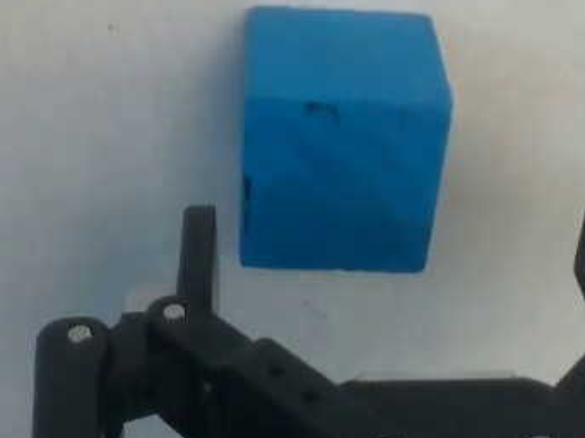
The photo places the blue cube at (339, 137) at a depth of 0.248 m.
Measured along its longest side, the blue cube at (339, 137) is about 0.068 m.
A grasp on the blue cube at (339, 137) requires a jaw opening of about 0.048 m.
